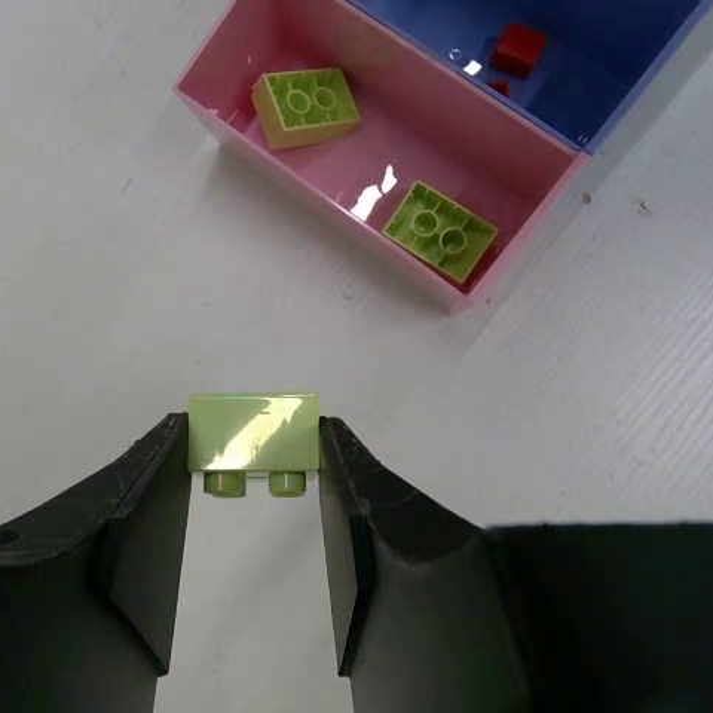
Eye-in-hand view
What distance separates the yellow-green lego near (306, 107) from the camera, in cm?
Roughly 29.7 cm
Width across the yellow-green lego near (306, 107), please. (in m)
Roughly 0.036 m
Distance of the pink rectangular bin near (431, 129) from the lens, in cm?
Roughly 29.9 cm
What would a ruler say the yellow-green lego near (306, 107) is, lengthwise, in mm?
Roughly 51 mm
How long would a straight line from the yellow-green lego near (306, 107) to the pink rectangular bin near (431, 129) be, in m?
Roughly 0.065 m
